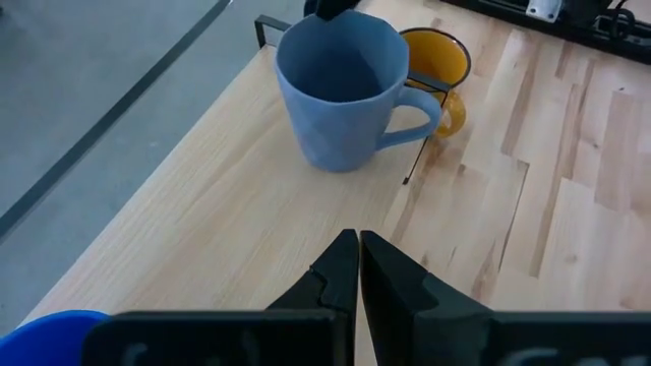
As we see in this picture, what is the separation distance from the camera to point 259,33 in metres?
0.34

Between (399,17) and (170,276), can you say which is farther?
(399,17)

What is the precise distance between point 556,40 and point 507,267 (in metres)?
0.46

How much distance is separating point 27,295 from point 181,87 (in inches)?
42.11

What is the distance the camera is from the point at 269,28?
334 millimetres

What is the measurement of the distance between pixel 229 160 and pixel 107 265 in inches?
4.95

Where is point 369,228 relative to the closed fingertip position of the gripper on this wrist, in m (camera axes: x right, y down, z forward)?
(0.023, 0.015, 0.158)

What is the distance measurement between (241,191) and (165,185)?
0.219ft

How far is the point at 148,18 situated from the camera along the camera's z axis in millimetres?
1901

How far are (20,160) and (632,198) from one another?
2075 mm

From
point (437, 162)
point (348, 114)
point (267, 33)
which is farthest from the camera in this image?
point (437, 162)

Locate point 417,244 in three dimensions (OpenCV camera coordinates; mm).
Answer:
(114, 74, 422)

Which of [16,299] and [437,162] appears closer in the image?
[437,162]

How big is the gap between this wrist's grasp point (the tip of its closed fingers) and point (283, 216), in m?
0.17

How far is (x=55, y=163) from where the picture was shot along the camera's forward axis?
145.6cm

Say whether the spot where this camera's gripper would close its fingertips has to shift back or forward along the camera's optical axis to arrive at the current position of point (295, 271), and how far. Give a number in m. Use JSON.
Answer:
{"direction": "forward", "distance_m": 0.143}

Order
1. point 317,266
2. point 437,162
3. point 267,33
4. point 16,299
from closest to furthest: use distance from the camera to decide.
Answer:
point 317,266, point 267,33, point 437,162, point 16,299

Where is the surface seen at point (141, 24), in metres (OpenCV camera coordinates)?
(-1.074, -0.930, 1.875)

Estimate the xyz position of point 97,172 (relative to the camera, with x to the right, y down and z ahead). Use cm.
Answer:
(-101.7, -6.2, 143.4)

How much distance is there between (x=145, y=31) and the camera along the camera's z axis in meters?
1.85

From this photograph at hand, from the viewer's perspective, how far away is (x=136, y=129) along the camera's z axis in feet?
5.02

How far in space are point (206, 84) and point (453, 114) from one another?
151.5 cm

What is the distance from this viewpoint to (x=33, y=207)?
1.37 metres

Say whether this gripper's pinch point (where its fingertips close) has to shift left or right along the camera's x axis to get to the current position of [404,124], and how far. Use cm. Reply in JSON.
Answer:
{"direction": "right", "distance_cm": 6.2}

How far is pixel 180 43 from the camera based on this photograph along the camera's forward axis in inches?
71.02

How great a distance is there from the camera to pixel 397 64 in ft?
0.73

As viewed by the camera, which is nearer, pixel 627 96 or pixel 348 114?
pixel 348 114
